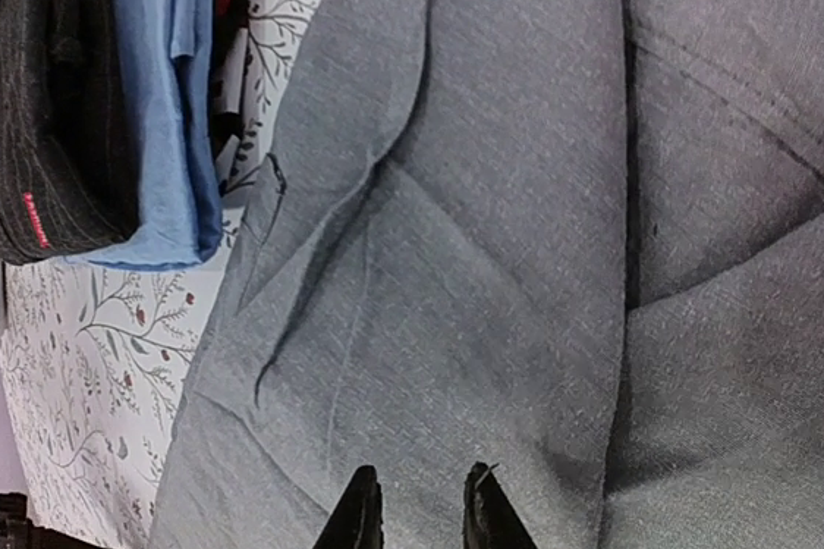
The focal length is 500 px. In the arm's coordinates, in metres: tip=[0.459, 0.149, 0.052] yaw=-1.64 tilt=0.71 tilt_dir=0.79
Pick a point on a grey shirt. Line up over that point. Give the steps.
Grey shirt: at (499, 245)
Where the gripper would land: (493, 427)
Gap right in the image ≈ 0.001 m
Gap up in the image ≈ 0.047 m
Image right, in the arm's axes = (cos(yaw), sin(yaw)) = (cos(-1.64), sin(-1.64)) = (-0.069, -0.998)
Image up, in the arm's axes = (-sin(yaw), cos(yaw)) = (0.998, -0.069)
Move = gap right · image right + gap up · image up = 0.001 · (-0.069, -0.998) + 0.047 · (0.998, -0.069) = (0.047, -0.004) m
Goal = tip + move = (0.459, 0.149) + (0.047, -0.004) = (0.506, 0.145) m
Length of the move = √(0.047² + (-0.004)²) = 0.047 m
Lined up to begin with (within 0.02 m)? 0.047 ≥ 0.02, so no
